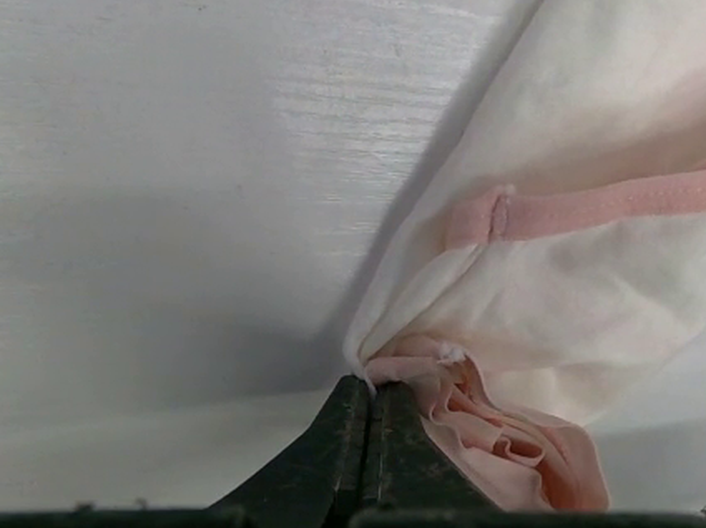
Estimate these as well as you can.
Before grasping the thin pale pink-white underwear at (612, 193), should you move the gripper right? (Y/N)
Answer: Y
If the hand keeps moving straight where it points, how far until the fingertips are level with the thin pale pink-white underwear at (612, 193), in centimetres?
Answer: ~1.6 centimetres
